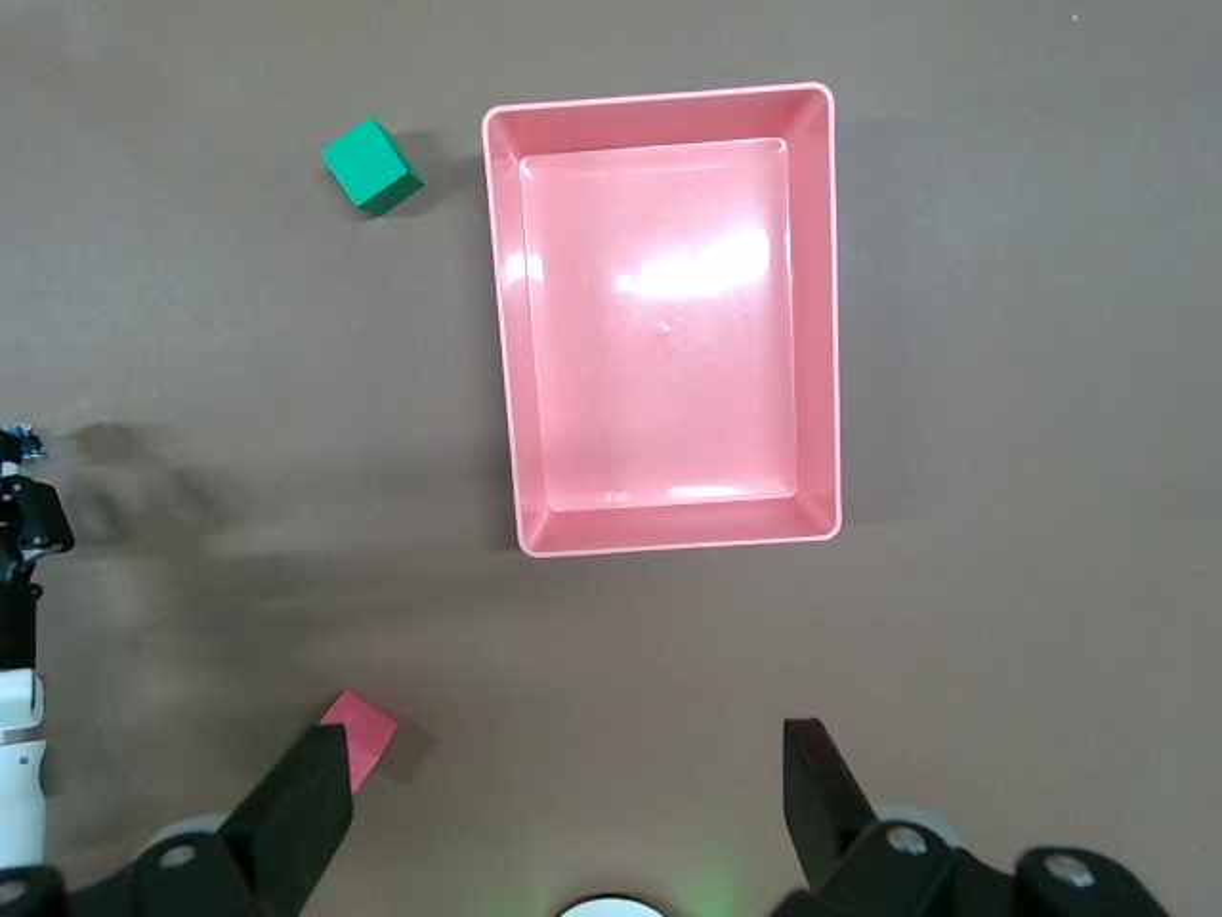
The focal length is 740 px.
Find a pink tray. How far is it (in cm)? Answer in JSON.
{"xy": [663, 224], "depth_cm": 60.4}
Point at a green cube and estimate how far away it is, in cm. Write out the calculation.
Pixel: (367, 161)
Endpoints: (342, 188), (399, 149)
Size in the image = sqrt((399 - 342)^2 + (188 - 149)^2) = 69 px
Actual size: about 5.3 cm
Depth = focal length * actual size / size in the image = 740 * 5.3 / 69 = 56.8 cm
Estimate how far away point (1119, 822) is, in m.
0.690
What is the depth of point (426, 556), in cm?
66.2
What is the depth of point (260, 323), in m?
0.629
